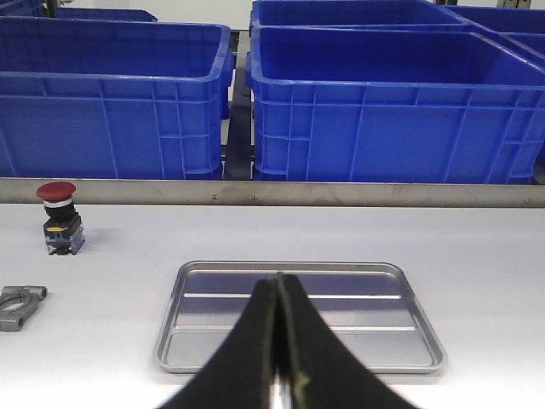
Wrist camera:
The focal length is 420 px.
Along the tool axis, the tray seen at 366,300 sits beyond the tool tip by 25 cm.
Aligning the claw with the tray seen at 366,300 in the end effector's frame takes 9 cm to the right and 17 cm down.
